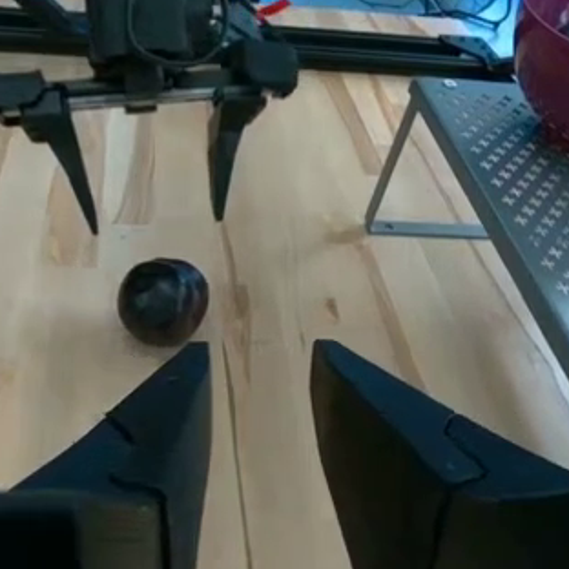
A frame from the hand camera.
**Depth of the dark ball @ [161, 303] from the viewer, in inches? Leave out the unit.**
14.3

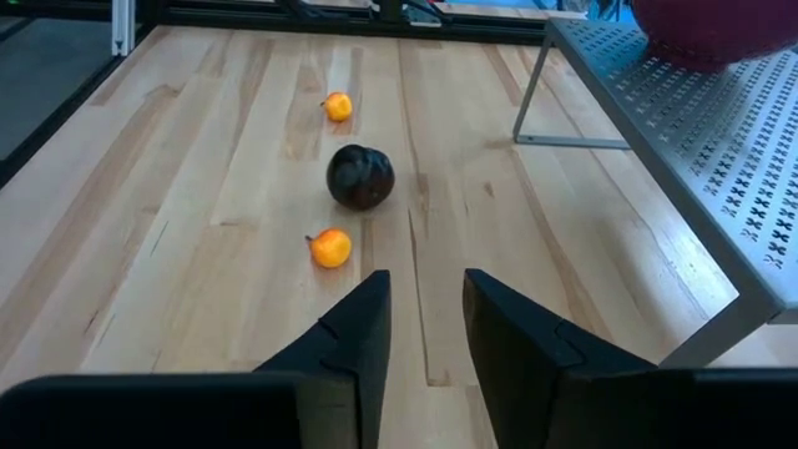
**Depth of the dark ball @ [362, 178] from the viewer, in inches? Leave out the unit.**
13.4

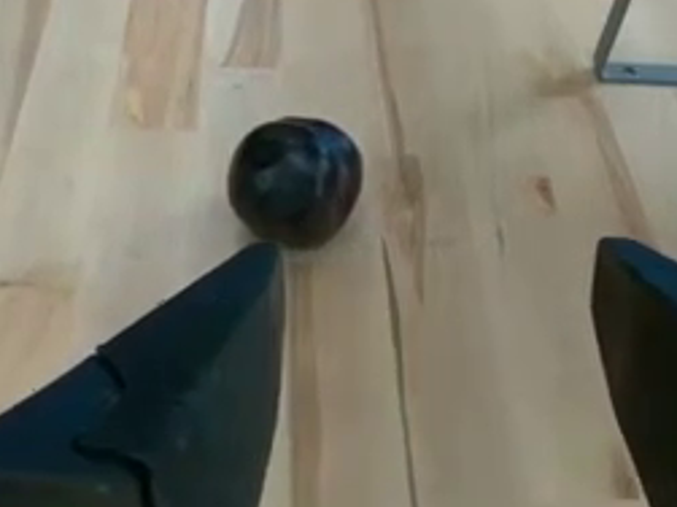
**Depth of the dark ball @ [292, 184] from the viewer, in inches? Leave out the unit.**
14.3

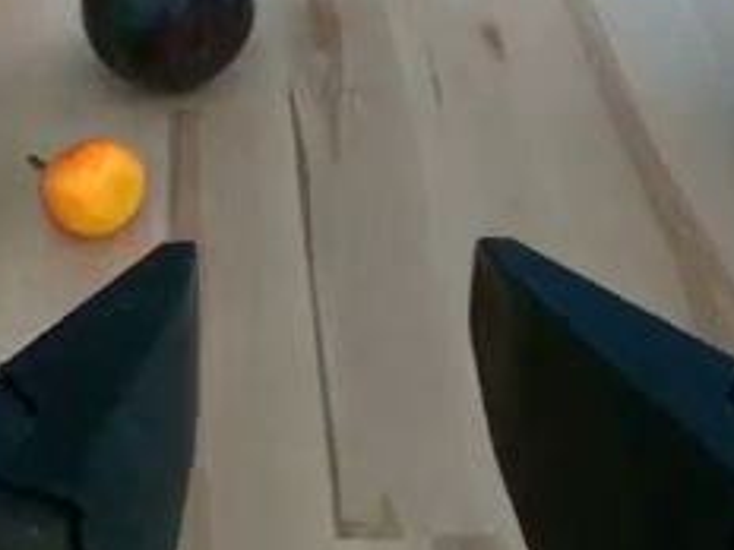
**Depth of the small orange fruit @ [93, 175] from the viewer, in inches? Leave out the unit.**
12.4

